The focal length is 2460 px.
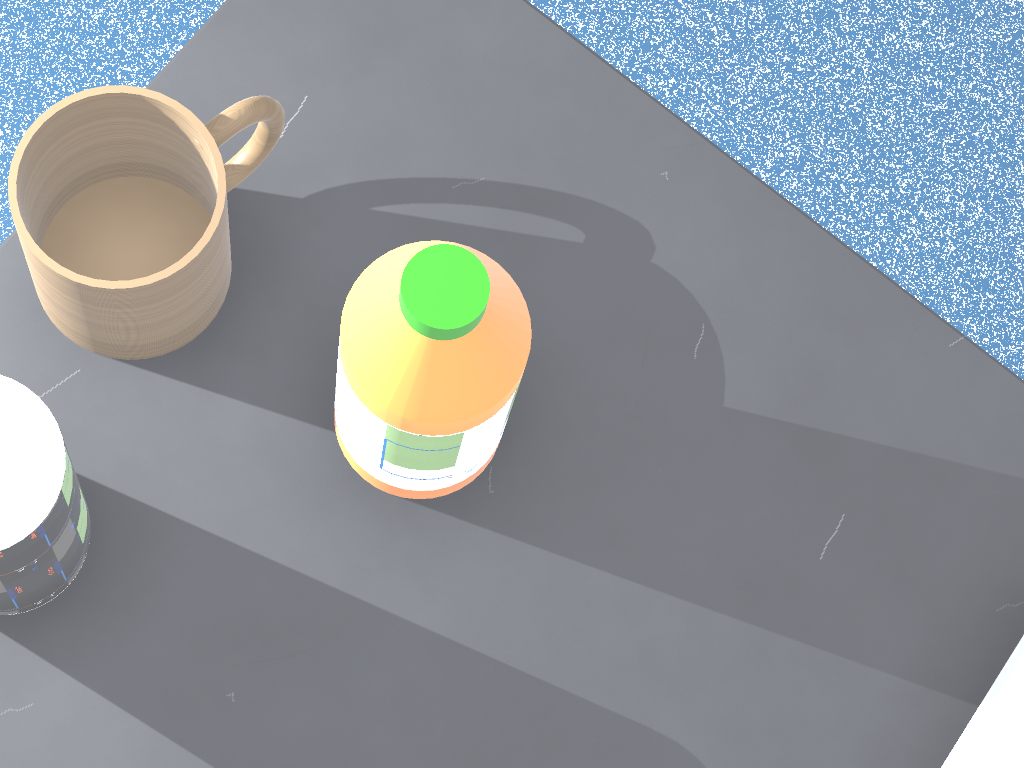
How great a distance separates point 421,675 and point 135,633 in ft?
0.368

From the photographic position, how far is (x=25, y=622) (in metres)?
0.950

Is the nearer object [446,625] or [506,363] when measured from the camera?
[506,363]

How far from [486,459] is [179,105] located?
0.595 feet

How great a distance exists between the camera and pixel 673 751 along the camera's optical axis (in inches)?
37.75

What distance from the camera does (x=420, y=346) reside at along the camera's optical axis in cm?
83.8

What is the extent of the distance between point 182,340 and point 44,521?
0.494ft

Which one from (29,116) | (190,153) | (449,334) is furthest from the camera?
(29,116)

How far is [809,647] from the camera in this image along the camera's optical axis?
3.198ft

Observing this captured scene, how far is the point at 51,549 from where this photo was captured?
883 millimetres

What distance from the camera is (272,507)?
0.971 metres

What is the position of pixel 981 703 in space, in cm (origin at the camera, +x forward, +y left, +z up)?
(97.3, -18.6, -12.7)

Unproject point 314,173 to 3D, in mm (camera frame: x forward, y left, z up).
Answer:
(1009, 81, 86)

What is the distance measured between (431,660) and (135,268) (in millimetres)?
197

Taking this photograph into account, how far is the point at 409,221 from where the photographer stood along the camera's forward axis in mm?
1007

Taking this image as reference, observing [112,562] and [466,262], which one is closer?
[466,262]

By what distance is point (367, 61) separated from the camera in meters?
1.024
